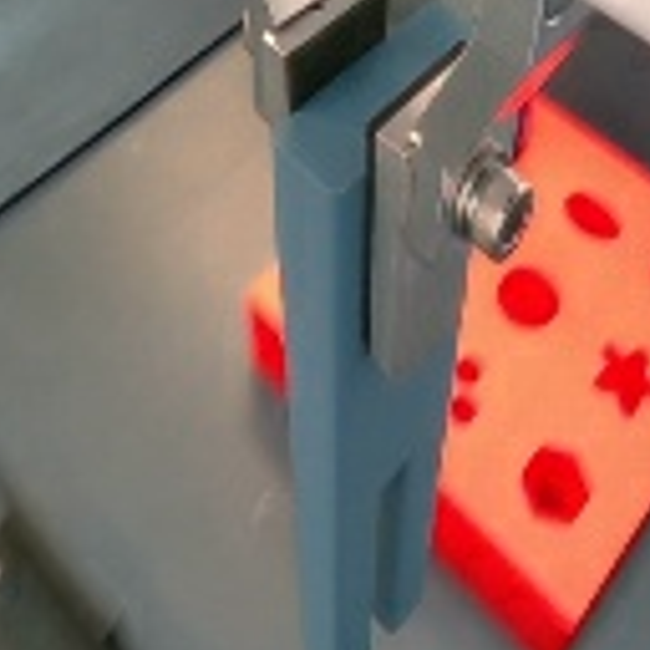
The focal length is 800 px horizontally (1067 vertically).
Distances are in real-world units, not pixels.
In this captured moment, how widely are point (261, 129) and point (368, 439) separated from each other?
0.456 metres

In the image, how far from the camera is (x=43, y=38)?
583mm

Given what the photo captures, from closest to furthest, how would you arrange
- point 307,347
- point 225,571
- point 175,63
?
point 307,347 → point 225,571 → point 175,63

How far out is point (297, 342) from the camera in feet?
0.503

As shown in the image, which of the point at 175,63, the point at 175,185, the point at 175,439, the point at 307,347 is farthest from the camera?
the point at 175,63

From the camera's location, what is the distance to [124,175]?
58.5cm

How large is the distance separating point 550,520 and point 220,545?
7.08 inches

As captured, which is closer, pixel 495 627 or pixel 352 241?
pixel 352 241

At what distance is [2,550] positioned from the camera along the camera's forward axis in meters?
0.430

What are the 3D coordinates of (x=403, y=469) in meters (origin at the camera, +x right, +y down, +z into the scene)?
(0.020, 0.028, 0.202)

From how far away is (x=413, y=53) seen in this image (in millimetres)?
141

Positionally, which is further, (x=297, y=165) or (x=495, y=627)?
(x=495, y=627)

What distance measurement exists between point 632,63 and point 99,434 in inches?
15.46

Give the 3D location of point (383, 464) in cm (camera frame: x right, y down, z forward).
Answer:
(1.4, 2.5, 18.5)

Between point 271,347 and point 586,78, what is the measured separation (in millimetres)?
276

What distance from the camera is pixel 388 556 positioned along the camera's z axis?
0.752 ft

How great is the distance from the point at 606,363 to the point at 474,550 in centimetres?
11.3

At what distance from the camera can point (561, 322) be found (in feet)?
1.485

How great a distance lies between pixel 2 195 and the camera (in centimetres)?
56.3

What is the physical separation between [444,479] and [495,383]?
5.6 cm

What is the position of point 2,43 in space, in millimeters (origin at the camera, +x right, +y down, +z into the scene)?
(-225, -146, 570)

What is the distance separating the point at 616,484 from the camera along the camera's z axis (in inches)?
15.76
